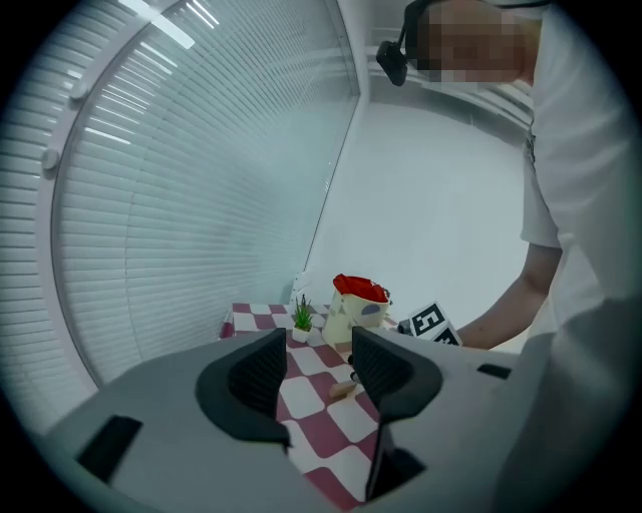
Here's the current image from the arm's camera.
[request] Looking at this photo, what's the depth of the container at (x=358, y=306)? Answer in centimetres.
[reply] Approx. 39 cm.
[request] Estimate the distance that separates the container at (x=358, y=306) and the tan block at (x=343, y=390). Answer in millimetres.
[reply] Approx. 207 mm.
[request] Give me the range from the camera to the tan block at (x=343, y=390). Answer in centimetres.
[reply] Approx. 25 cm.
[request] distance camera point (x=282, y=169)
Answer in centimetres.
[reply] Approx. 56 cm.
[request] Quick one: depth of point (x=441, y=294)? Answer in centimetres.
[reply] Approx. 74 cm.
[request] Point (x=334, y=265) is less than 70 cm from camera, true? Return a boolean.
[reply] False
